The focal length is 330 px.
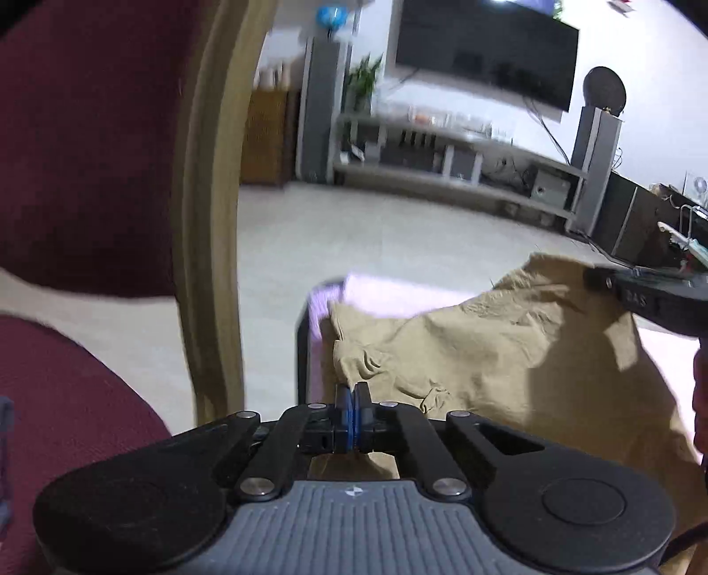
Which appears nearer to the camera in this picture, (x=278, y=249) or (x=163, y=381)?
(x=163, y=381)

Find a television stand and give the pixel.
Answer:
[452, 164]

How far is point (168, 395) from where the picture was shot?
648mm

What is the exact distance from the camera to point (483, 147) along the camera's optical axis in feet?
5.812

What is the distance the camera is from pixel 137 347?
0.726 metres

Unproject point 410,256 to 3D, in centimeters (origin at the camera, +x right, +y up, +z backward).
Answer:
(21.9, 22.7, -125.8)

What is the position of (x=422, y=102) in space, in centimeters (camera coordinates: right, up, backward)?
(41.8, 130.6, -169.7)

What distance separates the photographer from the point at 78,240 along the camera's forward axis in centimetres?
15.6

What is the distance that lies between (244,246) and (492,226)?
1329 mm

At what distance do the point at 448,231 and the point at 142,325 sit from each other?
1359mm

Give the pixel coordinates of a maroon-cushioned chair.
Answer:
(80, 146)

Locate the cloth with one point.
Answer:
[509, 354]

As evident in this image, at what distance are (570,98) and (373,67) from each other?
1293 millimetres

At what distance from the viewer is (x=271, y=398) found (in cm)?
67.6

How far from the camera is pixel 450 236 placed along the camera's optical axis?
4.836 ft

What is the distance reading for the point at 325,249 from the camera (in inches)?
48.04

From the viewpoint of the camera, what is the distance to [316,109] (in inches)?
65.08

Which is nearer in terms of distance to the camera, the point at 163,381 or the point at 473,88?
the point at 163,381

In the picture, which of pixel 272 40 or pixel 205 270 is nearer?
pixel 205 270

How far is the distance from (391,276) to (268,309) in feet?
1.447
